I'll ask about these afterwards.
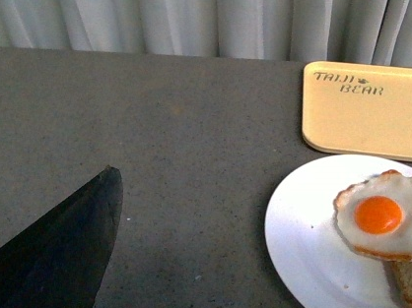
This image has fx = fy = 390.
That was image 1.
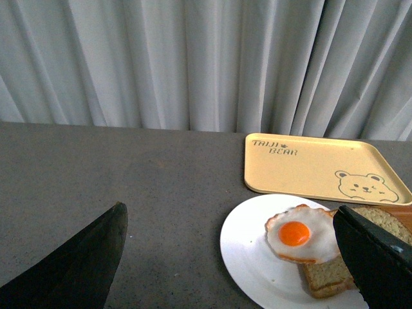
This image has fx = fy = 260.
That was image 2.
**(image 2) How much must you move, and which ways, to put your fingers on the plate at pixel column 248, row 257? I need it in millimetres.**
Right by 51mm, then down by 229mm, then forward by 163mm.

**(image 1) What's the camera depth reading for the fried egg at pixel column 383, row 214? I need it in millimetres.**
358mm.

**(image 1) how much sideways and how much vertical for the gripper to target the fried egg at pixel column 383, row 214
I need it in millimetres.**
Right by 120mm, then down by 202mm.

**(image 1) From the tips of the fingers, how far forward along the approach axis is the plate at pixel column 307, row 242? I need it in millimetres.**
172mm.

